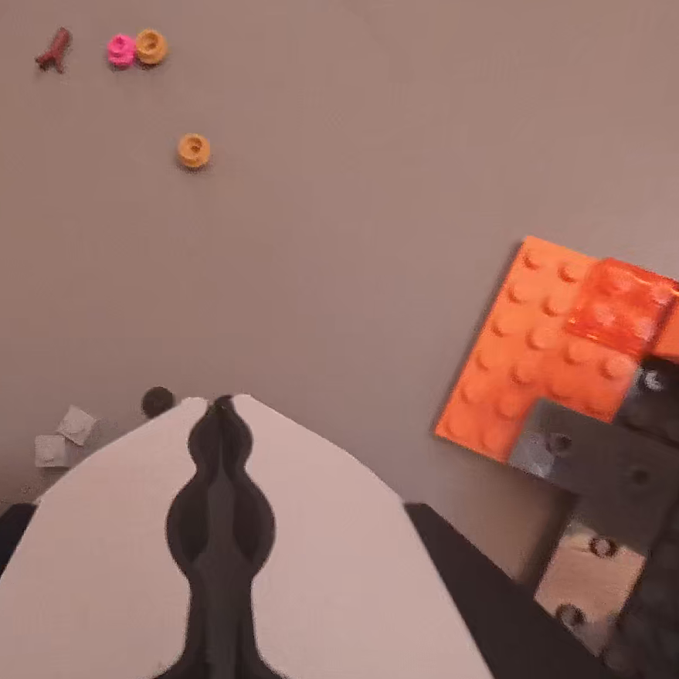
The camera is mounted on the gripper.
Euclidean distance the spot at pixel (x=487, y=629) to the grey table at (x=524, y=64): 5 in.
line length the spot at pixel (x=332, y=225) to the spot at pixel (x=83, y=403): 3 in.
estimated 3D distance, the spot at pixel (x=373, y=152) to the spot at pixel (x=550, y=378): 3 in.
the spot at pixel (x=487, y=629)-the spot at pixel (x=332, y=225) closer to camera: The spot at pixel (x=487, y=629).
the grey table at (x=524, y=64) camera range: 7 in.
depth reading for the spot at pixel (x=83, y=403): 6 in.
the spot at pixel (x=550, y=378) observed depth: 6 in.
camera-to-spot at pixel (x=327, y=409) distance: 6 in.
